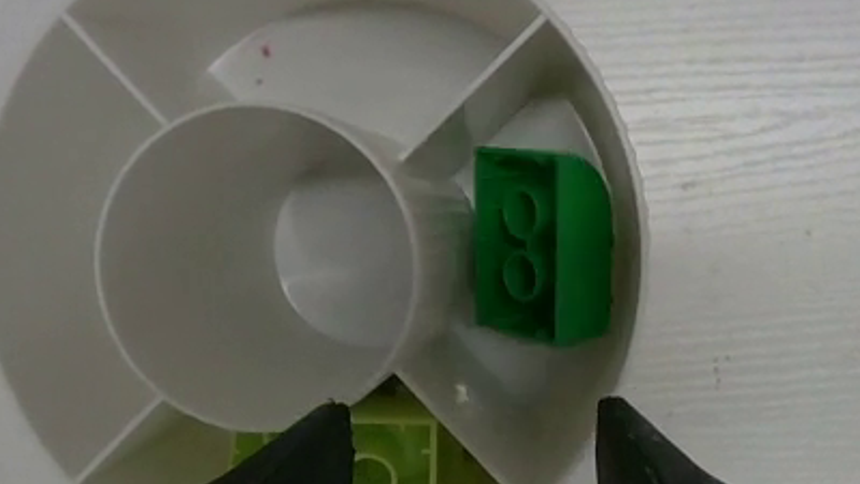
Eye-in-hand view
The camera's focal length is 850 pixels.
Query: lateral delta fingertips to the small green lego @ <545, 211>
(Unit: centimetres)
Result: Right 1.5 centimetres.
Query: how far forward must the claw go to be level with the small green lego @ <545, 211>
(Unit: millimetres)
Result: 60 millimetres.
